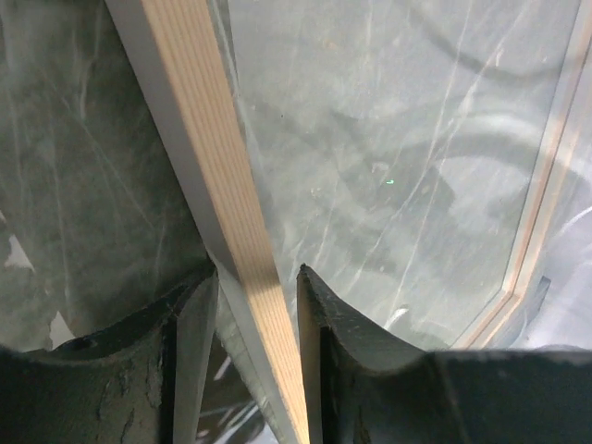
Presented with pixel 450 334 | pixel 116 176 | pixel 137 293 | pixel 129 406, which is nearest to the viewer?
pixel 129 406

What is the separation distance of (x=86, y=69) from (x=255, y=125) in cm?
5.7

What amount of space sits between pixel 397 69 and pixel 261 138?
77mm

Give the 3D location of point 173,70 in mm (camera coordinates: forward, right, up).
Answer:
(95, -30, 37)

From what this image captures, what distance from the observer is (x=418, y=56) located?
0.185 metres

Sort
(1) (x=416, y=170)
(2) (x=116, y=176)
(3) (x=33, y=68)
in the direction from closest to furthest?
(3) (x=33, y=68) < (2) (x=116, y=176) < (1) (x=416, y=170)

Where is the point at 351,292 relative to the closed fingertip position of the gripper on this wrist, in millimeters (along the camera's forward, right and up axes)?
(86, 47, -23)

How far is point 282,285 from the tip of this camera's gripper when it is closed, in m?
0.039

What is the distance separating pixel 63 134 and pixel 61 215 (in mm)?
22

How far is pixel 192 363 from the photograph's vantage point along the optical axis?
0.344 ft

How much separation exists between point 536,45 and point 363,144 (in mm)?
173

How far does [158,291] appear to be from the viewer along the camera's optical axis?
0.137 metres

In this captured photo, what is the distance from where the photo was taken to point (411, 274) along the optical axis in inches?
11.19

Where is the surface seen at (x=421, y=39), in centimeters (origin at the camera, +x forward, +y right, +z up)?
(18.1, 5.6, 8.1)

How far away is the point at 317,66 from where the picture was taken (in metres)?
0.146

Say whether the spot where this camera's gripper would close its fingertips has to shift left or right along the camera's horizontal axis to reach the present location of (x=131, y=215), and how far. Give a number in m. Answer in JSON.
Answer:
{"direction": "left", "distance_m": 0.034}

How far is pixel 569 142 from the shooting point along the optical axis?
0.423 metres

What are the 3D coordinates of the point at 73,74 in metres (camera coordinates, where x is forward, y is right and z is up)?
(0.092, -0.054, 0.036)

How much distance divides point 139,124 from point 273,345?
0.107m

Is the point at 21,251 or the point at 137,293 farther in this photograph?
the point at 137,293

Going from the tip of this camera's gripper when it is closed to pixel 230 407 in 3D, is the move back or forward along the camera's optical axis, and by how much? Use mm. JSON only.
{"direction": "forward", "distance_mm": 35}

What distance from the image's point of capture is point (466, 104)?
236 mm

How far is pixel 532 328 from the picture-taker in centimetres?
77.9

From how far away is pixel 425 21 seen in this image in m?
0.178

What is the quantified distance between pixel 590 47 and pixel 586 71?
0.026 metres

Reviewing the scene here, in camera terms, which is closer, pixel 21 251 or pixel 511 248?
pixel 21 251

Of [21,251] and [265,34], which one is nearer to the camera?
[21,251]
